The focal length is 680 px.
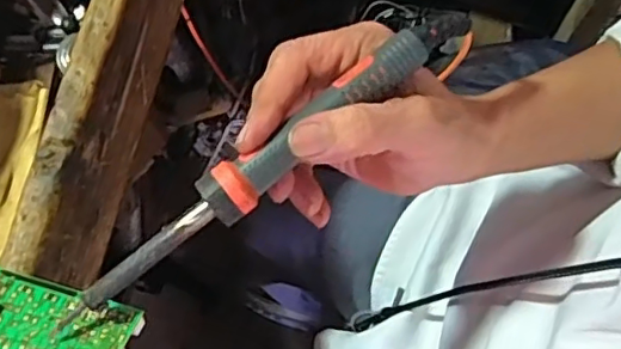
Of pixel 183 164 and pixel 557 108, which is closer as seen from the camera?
pixel 557 108

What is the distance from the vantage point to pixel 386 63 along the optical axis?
0.312 m

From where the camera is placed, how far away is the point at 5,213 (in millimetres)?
442

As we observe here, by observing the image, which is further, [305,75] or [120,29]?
[120,29]

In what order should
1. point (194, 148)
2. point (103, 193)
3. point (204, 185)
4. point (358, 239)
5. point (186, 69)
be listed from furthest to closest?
point (194, 148) → point (186, 69) → point (358, 239) → point (103, 193) → point (204, 185)

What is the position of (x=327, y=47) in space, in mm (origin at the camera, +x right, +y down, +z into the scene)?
(8, -59, 319)

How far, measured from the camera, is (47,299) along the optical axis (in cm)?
32.8

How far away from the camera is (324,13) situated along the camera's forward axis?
104.4cm

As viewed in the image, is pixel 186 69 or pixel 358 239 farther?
pixel 186 69

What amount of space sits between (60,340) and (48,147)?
0.115 m

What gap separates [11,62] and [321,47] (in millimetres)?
292

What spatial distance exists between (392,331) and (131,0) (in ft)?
1.018

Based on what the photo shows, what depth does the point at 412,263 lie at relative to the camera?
56.8cm

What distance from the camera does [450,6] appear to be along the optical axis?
0.999 meters

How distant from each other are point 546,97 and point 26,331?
29.1 centimetres

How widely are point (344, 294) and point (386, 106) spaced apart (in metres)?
0.337

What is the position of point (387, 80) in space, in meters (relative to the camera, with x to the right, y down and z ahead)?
(0.035, -0.043, 0.314)

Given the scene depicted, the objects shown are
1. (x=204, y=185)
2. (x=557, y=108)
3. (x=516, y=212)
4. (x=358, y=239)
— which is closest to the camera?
(x=204, y=185)

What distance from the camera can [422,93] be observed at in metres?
0.327

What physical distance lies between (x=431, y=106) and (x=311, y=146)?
6.3 cm

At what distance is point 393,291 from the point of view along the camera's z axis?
574 millimetres

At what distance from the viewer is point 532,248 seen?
44.7 centimetres

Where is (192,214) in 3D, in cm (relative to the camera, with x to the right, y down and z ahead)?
(-5.4, 1.8, 31.2)
